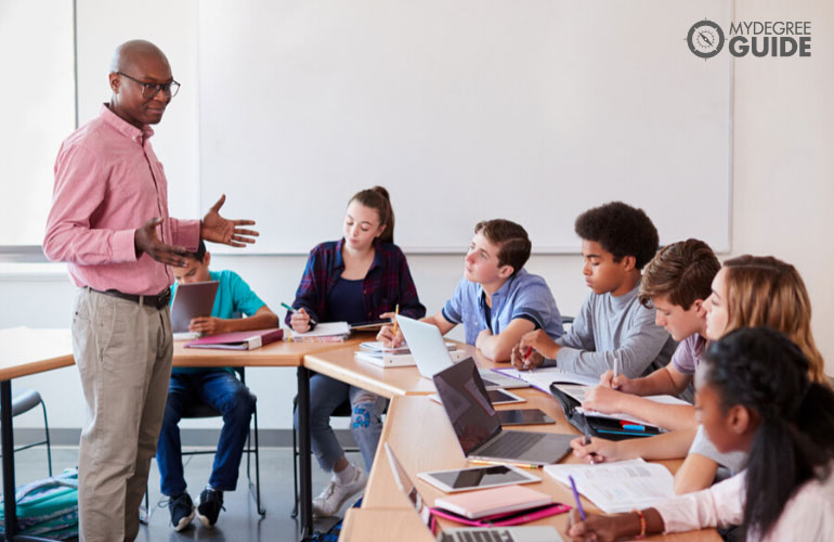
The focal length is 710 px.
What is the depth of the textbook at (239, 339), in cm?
274.0
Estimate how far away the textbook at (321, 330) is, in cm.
289.1
